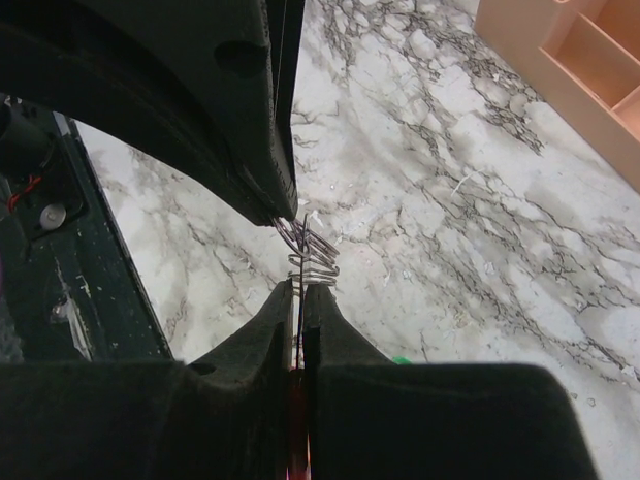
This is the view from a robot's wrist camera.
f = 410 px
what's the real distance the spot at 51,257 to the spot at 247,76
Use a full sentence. The distance separating the spot at 51,257 and the spot at 247,76 is roughly 435 millimetres.
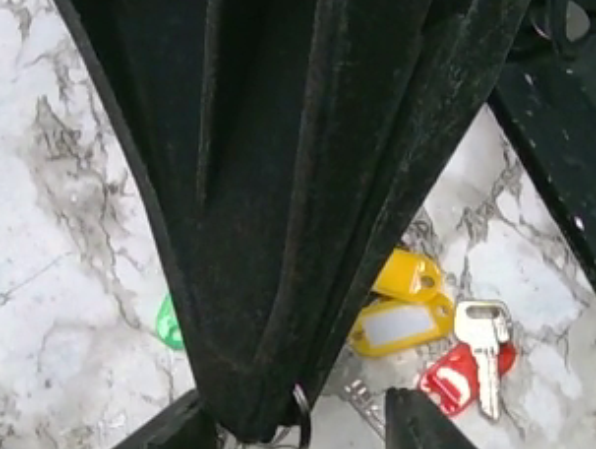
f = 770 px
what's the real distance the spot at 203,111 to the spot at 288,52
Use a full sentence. The distance separating the spot at 203,111 and the spot at 288,52 is roughly 15 millimetres.
